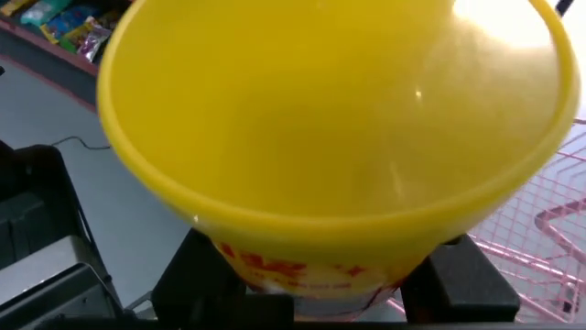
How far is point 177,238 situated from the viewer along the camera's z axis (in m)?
1.23

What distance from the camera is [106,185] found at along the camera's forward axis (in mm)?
1412

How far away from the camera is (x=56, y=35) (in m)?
1.25

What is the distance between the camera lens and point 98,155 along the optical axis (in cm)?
149.4

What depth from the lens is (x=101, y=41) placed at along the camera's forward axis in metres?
1.15
